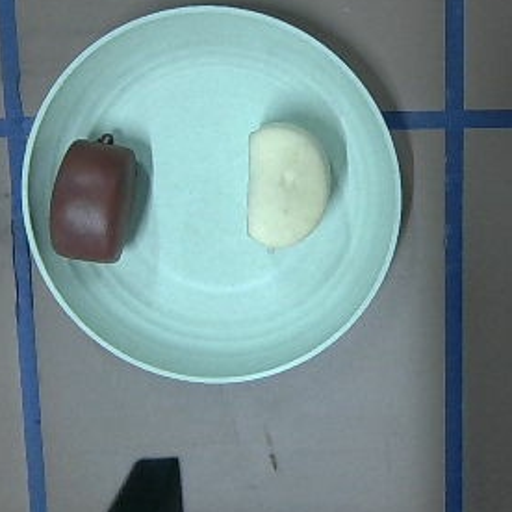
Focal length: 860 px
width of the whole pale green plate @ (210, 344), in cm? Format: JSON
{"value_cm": 20.2}

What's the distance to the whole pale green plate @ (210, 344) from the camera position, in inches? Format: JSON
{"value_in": 18.8}

